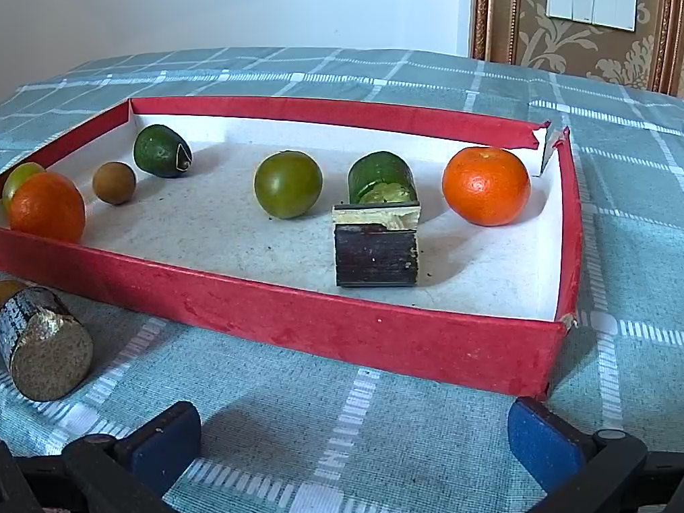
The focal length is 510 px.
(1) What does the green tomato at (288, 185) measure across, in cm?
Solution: 3.5cm
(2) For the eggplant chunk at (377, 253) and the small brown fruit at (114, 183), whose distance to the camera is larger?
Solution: It would be the small brown fruit.
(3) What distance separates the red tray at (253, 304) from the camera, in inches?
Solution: Somewhere near 6.6in.
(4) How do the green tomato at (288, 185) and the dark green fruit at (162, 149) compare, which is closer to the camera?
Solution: Should be the green tomato.
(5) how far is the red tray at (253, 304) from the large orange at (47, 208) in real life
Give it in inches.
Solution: 5.3in
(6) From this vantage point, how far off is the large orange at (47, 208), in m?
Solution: Looks like 0.214m.
